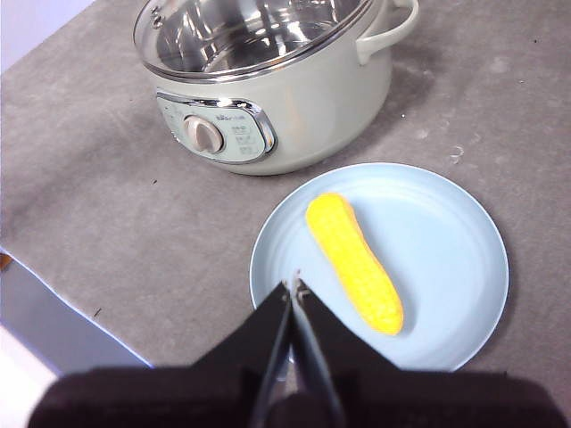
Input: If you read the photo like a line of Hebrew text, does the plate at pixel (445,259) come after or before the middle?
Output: Before.
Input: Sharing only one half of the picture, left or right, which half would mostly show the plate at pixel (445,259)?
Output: Right.
